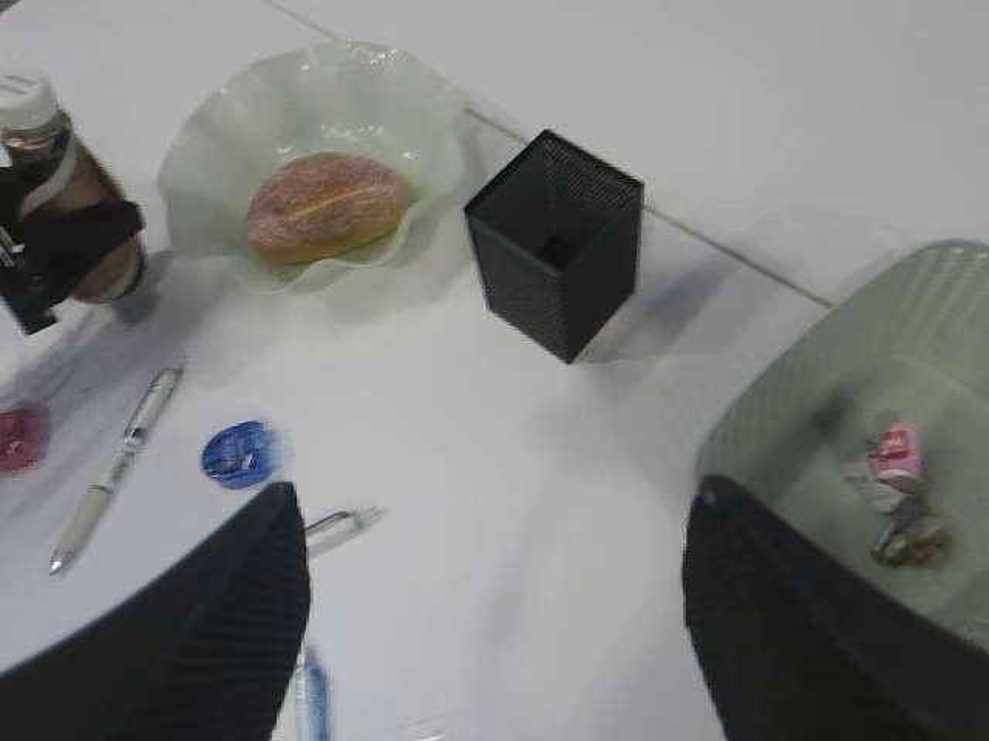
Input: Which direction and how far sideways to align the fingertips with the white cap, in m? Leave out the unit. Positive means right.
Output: -0.24
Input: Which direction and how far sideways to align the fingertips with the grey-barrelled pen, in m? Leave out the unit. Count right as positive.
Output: -0.24
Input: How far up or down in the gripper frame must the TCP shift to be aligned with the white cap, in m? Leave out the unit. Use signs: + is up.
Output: 0.02
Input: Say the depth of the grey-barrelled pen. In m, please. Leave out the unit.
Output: 0.48
